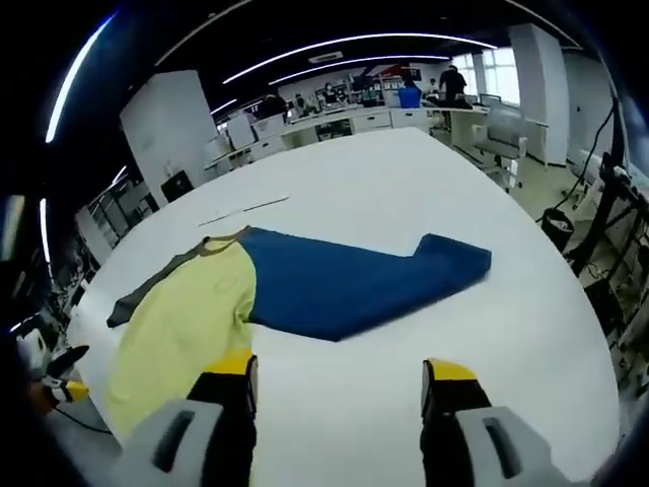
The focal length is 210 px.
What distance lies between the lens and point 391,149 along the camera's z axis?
58.0cm

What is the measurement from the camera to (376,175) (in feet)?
1.470

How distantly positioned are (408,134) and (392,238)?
0.671m

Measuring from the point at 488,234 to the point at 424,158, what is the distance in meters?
0.335

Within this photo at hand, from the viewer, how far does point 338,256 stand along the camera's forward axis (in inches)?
10.78

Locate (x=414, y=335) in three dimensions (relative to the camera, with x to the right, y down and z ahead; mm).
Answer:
(70, 66, 173)

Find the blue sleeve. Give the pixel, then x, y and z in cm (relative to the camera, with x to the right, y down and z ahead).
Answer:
[355,285], at (2.1, 2.7, 22.9)

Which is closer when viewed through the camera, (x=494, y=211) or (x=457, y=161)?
(x=494, y=211)

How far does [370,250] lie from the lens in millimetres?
269

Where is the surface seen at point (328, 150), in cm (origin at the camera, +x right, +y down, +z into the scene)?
(-2.8, -41.0, 72.6)

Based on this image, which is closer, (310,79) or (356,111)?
(356,111)

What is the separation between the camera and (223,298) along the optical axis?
258 mm

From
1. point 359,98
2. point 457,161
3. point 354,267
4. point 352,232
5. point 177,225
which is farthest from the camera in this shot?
point 359,98

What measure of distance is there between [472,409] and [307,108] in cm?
562.2

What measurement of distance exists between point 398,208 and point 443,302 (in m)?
0.188

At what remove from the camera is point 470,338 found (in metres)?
0.153

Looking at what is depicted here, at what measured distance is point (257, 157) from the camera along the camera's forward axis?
81.82 inches

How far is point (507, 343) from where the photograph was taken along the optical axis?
0.441 feet

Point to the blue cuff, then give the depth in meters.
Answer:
(456, 260), 0.203 meters
